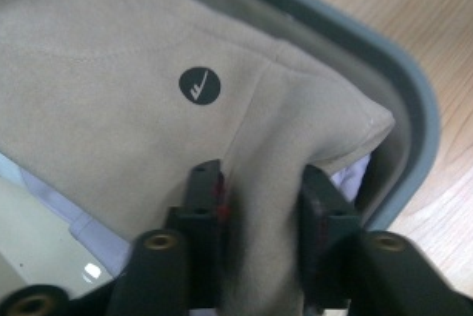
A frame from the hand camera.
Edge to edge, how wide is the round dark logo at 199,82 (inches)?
Approximately 0.6 inches.

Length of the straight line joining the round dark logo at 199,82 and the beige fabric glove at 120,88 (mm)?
Approximately 29 millimeters.

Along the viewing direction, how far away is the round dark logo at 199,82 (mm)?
Approximately 122 millimeters.

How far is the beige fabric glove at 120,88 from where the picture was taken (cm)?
Approximately 12.1 centimeters.

